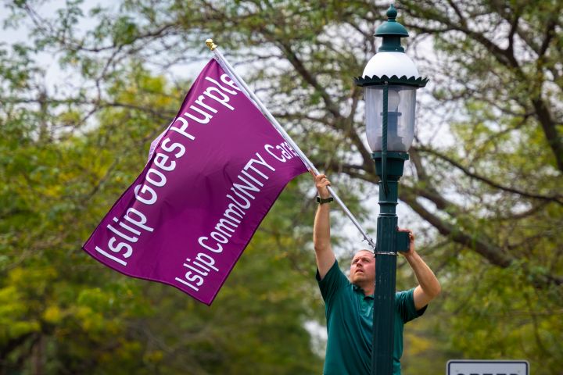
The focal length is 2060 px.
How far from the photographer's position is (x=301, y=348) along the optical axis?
229 ft

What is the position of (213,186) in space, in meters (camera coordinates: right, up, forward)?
(-0.44, 0.01, 13.50)

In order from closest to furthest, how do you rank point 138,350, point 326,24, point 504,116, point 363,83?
1. point 363,83
2. point 326,24
3. point 504,116
4. point 138,350

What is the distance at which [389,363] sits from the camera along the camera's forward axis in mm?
11586

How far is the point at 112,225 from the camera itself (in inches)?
517

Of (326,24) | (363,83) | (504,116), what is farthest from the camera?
(504,116)

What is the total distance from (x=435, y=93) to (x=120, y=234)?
1454 cm

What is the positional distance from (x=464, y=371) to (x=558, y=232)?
41.5ft

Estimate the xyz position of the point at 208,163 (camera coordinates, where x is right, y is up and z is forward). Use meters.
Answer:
(-0.48, 0.16, 13.54)

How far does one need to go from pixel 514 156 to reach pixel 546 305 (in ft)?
18.8

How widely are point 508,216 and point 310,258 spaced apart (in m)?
2.85

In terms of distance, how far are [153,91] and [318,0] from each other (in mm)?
4804

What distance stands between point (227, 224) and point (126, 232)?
0.68 meters

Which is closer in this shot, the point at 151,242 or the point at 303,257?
the point at 151,242

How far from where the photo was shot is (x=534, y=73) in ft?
84.8

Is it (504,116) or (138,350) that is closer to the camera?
(504,116)

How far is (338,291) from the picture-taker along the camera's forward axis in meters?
12.3

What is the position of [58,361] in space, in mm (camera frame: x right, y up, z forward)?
(-6539, -5096, 60250)

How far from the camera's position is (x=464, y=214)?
25578mm

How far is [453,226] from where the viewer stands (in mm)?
25984

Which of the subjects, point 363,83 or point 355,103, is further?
point 355,103

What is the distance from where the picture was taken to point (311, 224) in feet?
95.1

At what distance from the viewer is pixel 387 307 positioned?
11750 millimetres
